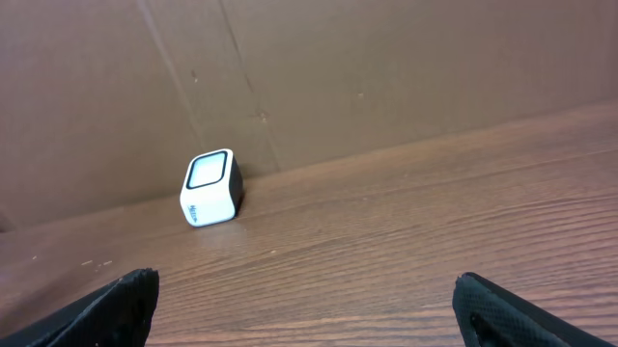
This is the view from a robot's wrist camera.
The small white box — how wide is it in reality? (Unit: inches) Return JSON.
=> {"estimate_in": 4.4}
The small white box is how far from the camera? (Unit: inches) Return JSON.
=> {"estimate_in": 20.5}
